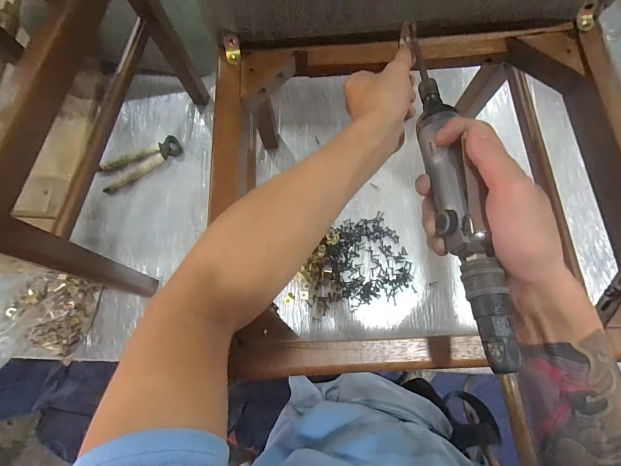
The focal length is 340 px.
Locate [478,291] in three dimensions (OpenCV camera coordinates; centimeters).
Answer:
(11.5, 4.0, 23.5)

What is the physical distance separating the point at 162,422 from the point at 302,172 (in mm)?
198

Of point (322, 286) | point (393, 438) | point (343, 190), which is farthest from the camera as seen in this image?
point (322, 286)

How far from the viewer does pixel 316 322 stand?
706mm

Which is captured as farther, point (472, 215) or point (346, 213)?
point (346, 213)

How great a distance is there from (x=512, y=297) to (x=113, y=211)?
0.804m

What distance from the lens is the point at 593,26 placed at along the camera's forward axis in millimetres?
378

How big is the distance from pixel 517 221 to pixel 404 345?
0.138 m

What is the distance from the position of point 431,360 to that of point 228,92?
1.098 ft

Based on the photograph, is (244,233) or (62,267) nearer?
(244,233)

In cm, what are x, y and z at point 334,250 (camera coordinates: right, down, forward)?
(5.2, 3.7, 73.5)

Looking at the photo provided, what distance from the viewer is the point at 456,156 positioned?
0.270 m

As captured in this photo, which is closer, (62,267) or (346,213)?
(62,267)

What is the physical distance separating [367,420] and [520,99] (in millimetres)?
496

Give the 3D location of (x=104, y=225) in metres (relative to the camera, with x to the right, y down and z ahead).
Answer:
(-0.469, -0.017, 0.783)

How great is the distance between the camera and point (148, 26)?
1.918 ft

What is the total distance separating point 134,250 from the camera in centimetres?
75.3

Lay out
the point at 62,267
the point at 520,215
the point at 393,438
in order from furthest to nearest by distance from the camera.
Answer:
the point at 62,267, the point at 393,438, the point at 520,215

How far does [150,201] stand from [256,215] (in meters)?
0.596

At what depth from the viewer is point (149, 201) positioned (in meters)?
0.767

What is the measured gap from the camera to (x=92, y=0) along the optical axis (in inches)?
17.65

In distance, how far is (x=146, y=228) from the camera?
0.761m

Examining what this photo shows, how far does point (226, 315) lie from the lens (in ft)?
0.795
